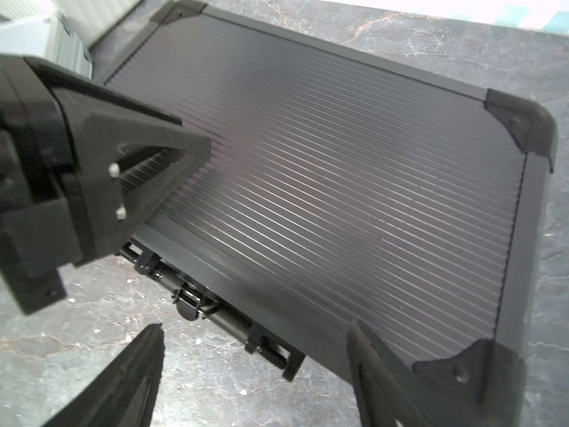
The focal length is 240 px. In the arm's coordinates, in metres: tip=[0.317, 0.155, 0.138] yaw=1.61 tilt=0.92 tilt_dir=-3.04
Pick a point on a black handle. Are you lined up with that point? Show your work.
Black handle: at (212, 310)
Where the gripper would land, going straight down: (261, 339)
Error right in the picture ≈ -0.032 m
Error up in the picture ≈ 0.015 m
Picture right, in the arm's axes = (cos(yaw), sin(yaw)) = (cos(1.61), sin(1.61)) = (-0.039, 0.999)
Picture up, in the arm's axes = (-sin(yaw), cos(yaw)) = (-0.999, -0.039)
Move = error right · picture right + error up · picture up = -0.032 · (-0.039, 0.999) + 0.015 · (-0.999, -0.039) = (-0.014, -0.033) m
Goal = tip + move = (0.317, 0.155) + (-0.014, -0.033) = (0.303, 0.122) m
Distance to move = √((-0.014)² + (-0.033)²) = 0.036 m
Lined up (within 0.02 m)? 0.036 ≥ 0.02, so no
